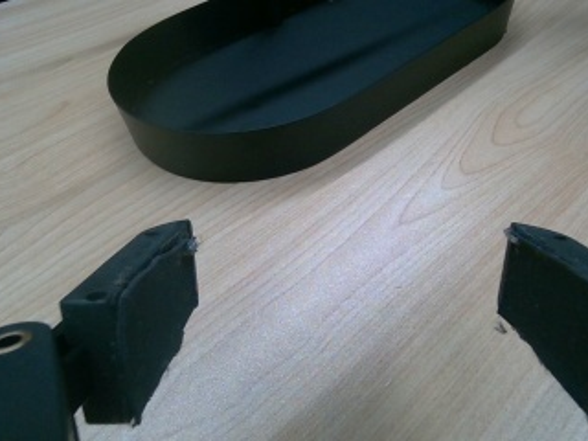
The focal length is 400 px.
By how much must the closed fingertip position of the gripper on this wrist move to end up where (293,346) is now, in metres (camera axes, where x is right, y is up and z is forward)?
(-0.015, -0.038, 0.030)

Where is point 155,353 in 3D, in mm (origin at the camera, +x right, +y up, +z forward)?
(-27, -26, 79)

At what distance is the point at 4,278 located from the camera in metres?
0.177

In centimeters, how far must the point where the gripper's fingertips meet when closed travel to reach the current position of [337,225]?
6.5

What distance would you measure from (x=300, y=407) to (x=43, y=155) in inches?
7.99

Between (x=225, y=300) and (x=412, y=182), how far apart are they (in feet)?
0.337

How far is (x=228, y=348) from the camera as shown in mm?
145

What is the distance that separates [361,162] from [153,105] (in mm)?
137

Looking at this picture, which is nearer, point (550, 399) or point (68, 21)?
point (550, 399)

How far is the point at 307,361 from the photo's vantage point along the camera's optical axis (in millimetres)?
139

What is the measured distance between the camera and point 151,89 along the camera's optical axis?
0.854 feet

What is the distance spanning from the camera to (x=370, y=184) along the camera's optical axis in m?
0.192

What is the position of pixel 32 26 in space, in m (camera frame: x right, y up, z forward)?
(-0.229, 0.170, 0.357)

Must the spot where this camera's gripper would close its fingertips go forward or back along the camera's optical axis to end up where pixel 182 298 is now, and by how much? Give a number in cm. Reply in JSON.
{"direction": "back", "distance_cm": 2.1}

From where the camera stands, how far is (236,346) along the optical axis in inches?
5.73

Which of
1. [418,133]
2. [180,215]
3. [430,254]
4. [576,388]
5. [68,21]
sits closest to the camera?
[576,388]

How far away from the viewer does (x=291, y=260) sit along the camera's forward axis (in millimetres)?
168

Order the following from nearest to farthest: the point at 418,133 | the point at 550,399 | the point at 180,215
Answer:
the point at 550,399
the point at 180,215
the point at 418,133

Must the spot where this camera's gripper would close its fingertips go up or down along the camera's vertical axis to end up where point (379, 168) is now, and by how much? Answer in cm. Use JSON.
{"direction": "up", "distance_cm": 3.4}

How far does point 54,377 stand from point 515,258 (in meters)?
0.087

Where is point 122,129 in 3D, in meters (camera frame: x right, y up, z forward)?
(-0.102, 0.054, 0.241)

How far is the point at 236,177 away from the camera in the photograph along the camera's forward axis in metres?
0.199

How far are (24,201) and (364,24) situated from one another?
252 mm

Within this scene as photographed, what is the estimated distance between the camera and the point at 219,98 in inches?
9.83

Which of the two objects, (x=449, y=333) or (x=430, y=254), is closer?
(x=449, y=333)

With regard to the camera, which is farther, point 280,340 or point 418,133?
point 418,133
